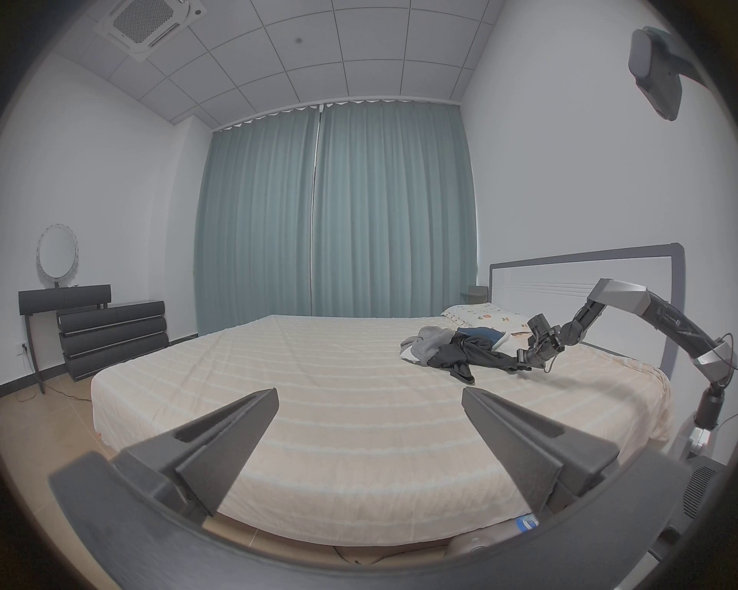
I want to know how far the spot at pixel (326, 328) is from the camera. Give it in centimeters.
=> 125.1 cm.
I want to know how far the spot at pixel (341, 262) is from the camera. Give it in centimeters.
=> 193.7 cm.
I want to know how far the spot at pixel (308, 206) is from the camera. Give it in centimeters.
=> 191.1 cm.
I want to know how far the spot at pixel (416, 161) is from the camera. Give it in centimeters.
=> 183.7 cm.
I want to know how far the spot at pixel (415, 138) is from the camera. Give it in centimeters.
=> 181.7 cm.
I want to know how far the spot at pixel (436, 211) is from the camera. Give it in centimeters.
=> 187.3 cm.
